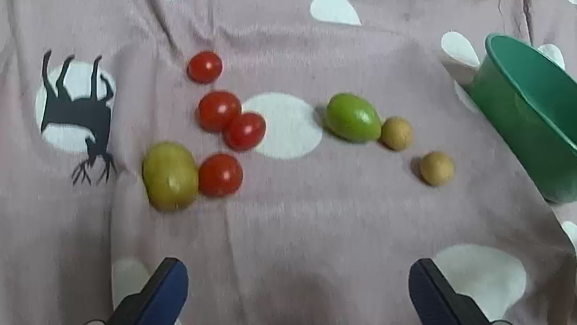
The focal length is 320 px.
### If you subtract the horizontal image position of the yellowish fruit at [170, 172] from that of the small yellow-brown fruit at [437, 168], measured from the left edge, is the result positive?
Yes

### Suppose the yellowish fruit at [170, 172] is rotated so it points at the green fruit at [352, 117]. Does it then point left or right in the camera's view?
Right

### If this photo were flipped upside down, would the small yellow-brown fruit at [437, 168] appear below the green fruit at [352, 117]?
No

### If rows were numbered upward starting from the bottom edge, which of the green fruit at [352, 117] or the small yellow-brown fruit at [437, 168] would be in a higher-numbered row?
The green fruit

